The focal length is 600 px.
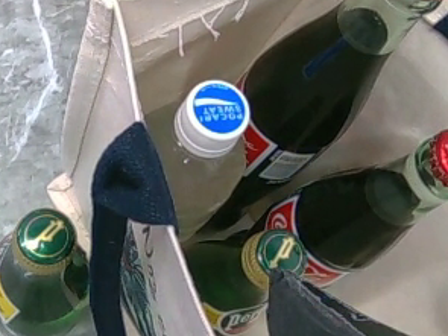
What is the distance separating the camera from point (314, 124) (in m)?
0.308

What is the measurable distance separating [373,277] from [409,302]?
2.8 cm

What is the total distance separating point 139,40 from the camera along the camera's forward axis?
23.9 centimetres

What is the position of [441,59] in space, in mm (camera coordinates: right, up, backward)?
(100, 50, -302)

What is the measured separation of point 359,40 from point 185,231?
0.469 feet

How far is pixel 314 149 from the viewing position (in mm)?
327

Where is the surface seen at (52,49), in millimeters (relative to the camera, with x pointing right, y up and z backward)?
(-143, 99, -488)

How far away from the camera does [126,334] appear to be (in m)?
0.287

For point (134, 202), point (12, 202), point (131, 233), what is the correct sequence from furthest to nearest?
point (12, 202)
point (131, 233)
point (134, 202)

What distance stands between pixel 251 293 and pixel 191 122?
9.7 cm

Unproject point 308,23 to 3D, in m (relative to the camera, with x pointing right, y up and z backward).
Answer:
(0.039, 0.067, -0.294)

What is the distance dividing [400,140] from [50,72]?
0.909ft

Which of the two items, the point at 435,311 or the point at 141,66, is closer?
the point at 141,66

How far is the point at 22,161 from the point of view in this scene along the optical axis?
44.4 centimetres

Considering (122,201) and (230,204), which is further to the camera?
(230,204)

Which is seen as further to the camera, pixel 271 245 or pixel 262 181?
pixel 262 181

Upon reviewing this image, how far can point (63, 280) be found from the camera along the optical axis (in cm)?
27.8

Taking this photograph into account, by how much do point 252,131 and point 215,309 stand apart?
9.8 centimetres

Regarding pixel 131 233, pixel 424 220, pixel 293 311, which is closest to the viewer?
pixel 293 311

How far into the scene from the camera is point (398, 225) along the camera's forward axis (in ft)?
0.967

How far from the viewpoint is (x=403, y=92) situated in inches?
13.08

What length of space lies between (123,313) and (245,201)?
13.1 centimetres

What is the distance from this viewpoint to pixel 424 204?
0.903 feet
